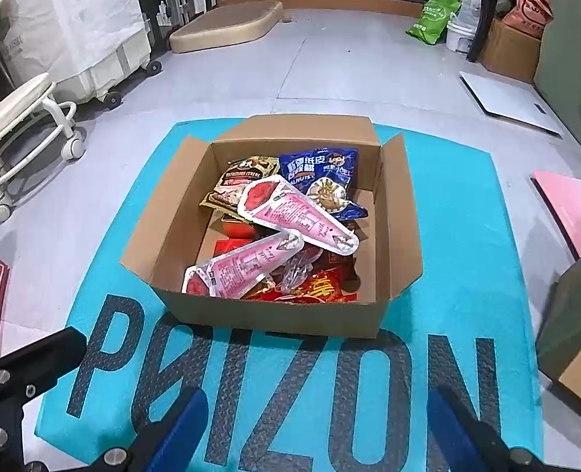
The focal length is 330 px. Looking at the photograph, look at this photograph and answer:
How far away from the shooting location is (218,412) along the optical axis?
0.29 metres

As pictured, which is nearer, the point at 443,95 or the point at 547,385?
the point at 547,385

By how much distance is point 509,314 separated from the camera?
1.072 ft

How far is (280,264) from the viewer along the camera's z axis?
331 millimetres

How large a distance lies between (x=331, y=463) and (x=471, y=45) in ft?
4.25

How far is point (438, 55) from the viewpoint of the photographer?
92.0 cm

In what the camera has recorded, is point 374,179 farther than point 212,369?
Yes

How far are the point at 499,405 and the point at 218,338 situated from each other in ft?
1.06

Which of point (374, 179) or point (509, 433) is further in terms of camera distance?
point (374, 179)

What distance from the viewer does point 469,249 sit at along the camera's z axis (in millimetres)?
391

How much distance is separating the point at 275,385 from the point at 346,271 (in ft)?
0.46

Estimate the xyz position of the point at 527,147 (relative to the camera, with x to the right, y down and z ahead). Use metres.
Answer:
(0.524, -0.234, 0.577)

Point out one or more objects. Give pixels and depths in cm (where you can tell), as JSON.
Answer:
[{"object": "teal mat marked POIZON", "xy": [504, 305], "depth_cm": 33.5}, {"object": "white wheeled stool", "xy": [23, 129]}, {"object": "open cardboard box", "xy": [171, 230], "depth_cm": 32.5}, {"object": "blue walnut bag", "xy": [320, 166], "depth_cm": 38.2}]

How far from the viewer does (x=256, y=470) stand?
247 millimetres

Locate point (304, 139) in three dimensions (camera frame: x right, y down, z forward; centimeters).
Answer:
(1.6, -12.7, 40.9)

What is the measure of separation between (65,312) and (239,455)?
1.075 ft

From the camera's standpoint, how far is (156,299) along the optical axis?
0.38m

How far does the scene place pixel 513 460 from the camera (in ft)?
0.18
